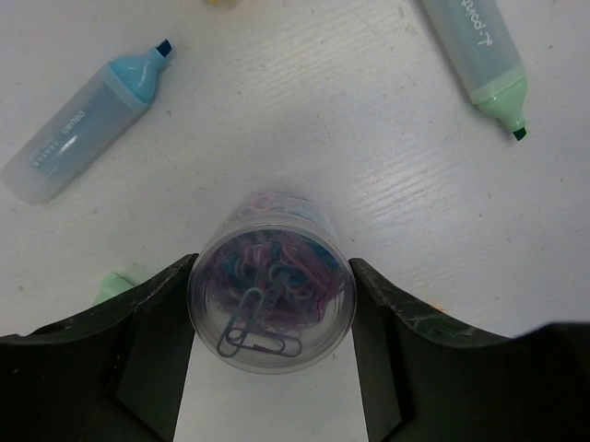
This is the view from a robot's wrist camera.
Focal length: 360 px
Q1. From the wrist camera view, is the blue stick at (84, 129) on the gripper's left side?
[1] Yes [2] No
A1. 1

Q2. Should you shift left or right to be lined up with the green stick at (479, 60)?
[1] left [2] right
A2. 2

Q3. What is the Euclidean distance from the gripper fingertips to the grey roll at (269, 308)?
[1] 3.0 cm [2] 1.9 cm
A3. 2

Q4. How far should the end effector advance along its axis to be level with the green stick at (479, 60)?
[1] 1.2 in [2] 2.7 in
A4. 2

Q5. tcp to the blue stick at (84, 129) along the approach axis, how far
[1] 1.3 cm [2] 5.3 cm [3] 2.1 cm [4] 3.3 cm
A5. 2

